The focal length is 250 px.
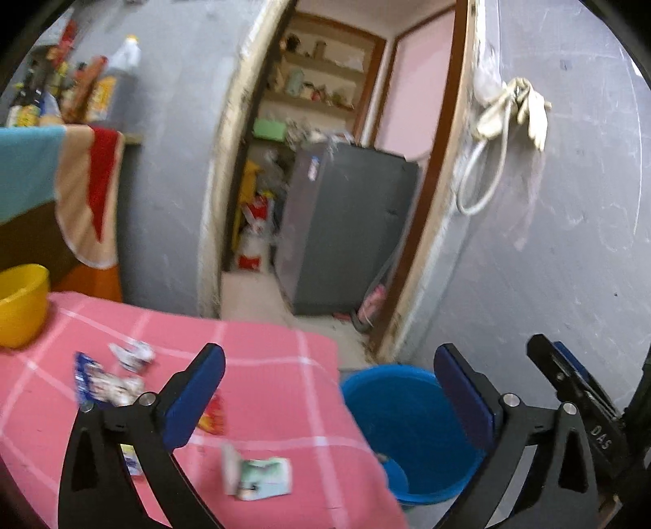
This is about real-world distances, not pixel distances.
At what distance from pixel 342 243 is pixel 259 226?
0.631 m

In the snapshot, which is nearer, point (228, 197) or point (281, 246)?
point (228, 197)

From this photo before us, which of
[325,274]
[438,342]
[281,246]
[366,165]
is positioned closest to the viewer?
[438,342]

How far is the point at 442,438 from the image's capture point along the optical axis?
1.222 feet

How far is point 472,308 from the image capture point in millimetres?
752

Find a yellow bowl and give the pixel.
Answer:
[20, 305]

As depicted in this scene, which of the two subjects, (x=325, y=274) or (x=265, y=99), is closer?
(x=325, y=274)

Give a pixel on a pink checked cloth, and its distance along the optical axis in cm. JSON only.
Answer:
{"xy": [261, 379], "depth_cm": 23.6}

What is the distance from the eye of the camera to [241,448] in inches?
6.29

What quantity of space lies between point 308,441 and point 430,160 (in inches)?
37.15

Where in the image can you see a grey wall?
[549,244]

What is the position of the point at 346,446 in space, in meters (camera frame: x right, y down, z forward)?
(0.017, 0.147, 0.177)

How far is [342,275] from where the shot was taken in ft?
3.977

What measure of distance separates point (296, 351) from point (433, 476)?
0.408 meters

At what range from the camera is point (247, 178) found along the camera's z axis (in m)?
1.388

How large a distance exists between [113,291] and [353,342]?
100.7cm

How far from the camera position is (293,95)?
1.500 metres

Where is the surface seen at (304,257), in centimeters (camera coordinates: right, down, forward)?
(-10.1, -7.5, 110.6)

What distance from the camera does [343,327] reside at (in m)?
1.256

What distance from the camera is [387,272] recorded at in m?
1.257

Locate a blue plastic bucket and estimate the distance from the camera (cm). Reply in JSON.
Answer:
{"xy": [407, 411], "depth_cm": 43.5}

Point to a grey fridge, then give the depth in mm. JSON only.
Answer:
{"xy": [346, 228], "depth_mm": 1111}
